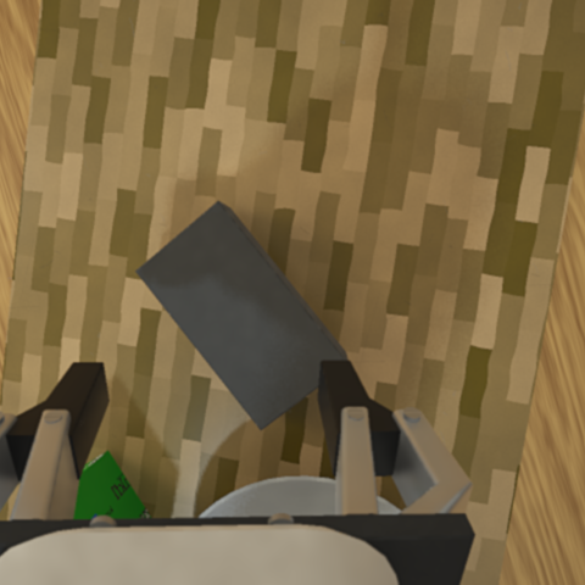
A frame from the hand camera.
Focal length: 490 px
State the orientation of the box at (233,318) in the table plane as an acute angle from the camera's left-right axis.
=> 51°
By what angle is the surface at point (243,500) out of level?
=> 51°
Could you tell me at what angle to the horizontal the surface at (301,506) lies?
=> 38°
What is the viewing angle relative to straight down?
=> 5°
